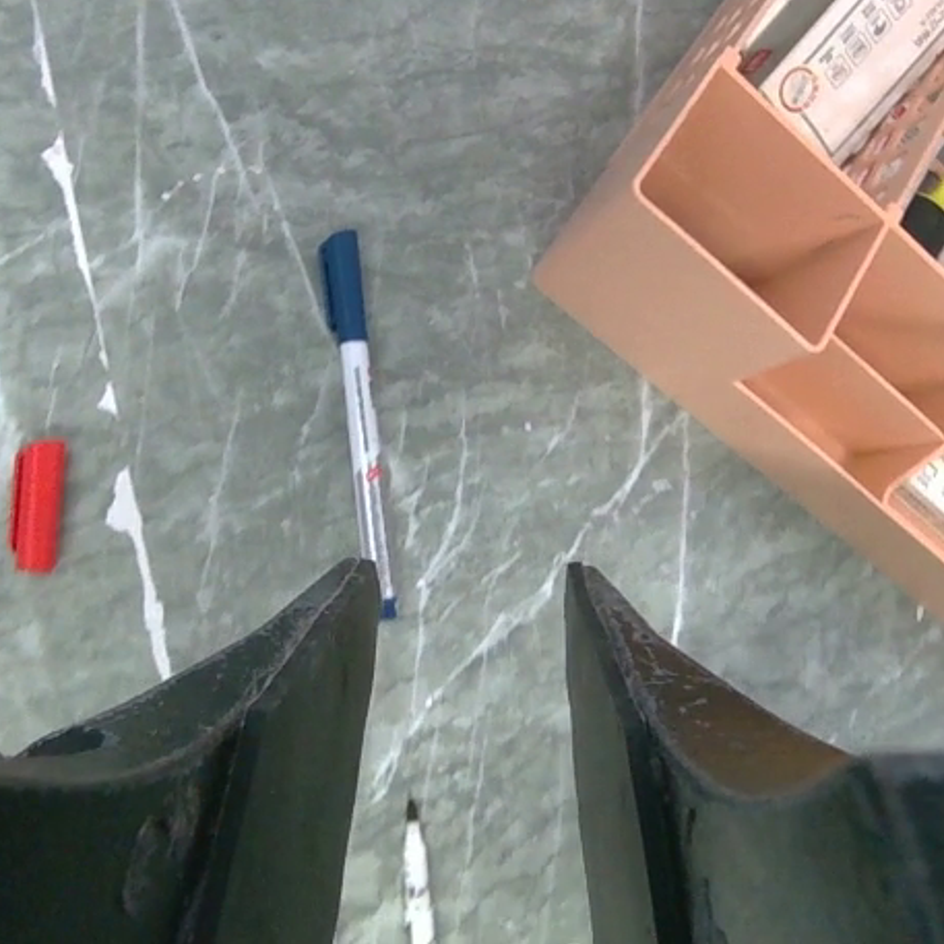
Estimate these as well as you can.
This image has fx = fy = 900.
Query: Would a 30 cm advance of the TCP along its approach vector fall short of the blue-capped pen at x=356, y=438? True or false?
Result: false
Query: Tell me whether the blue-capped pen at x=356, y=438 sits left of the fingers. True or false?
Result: true
